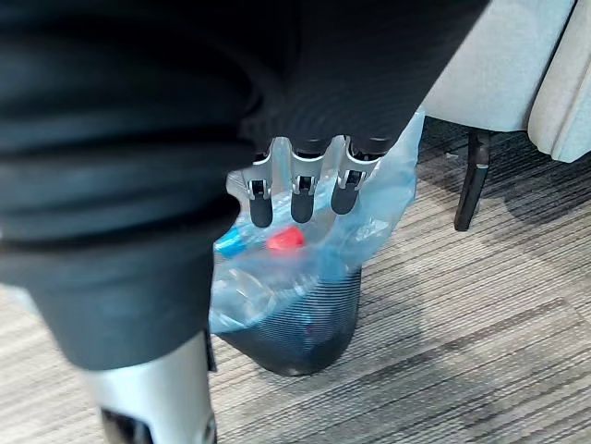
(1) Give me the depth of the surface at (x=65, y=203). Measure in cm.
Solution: roughly 4.5 cm
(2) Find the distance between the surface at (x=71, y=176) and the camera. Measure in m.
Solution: roughly 0.043 m
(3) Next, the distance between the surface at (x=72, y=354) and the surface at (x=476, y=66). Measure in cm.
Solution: roughly 37.9 cm
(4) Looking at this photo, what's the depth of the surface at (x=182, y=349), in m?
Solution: roughly 0.072 m
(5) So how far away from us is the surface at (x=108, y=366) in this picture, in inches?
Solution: roughly 2.5 in
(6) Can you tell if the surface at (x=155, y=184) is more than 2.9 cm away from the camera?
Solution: yes
